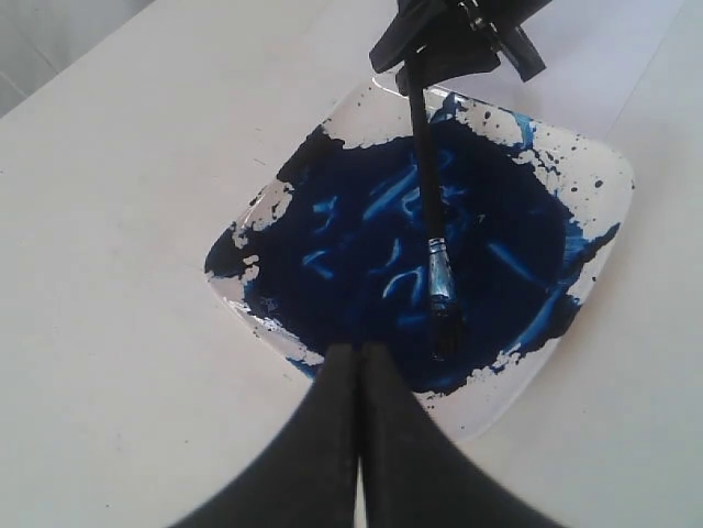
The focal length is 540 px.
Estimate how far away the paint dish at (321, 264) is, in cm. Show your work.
True size ~ 23.6 cm
Edges: (273, 180), (577, 312)
Apparent size = sqrt((577 - 273)**2 + (312 - 180)**2) = 331 px
Depth = focal length * true size / apparent size = 540 * 23.6 / 331 = 38.5 cm
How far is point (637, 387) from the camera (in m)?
0.300
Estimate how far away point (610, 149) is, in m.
0.353
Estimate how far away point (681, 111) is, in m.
0.383
